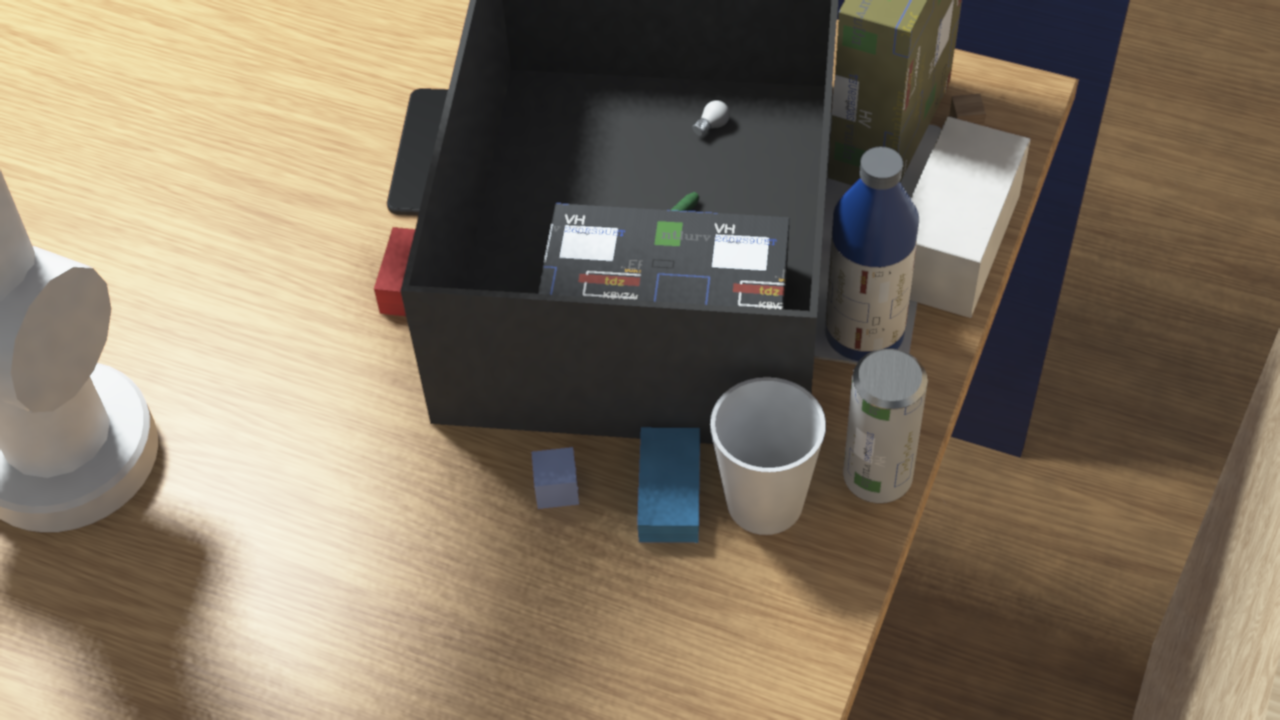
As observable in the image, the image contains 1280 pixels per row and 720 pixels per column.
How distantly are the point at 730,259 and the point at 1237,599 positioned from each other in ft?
1.54

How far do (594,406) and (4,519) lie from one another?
0.46 m

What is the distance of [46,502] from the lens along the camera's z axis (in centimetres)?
139.1

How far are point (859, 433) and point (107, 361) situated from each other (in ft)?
2.05

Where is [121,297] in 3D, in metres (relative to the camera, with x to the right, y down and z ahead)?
(-0.438, -0.053, 1.553)

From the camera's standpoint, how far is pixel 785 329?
1.31 metres

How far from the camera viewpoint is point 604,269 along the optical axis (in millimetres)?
1467

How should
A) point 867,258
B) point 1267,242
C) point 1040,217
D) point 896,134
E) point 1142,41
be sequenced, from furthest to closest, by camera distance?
point 1142,41
point 1267,242
point 1040,217
point 896,134
point 867,258

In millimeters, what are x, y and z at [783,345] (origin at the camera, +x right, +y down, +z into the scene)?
(104, -10, 1330)

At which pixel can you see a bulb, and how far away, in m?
(712, 117), 1.623 m

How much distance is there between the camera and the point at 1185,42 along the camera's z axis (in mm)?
3016

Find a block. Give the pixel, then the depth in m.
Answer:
(669,485), 1.392 m

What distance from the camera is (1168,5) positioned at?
3069 millimetres

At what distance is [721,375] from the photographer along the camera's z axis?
1368 mm

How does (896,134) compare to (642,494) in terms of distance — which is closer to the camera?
(642,494)

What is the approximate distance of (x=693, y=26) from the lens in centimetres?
162.5

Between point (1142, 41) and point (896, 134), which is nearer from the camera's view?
point (896, 134)

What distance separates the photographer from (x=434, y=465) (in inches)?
56.71

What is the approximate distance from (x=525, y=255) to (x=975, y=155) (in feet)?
1.26
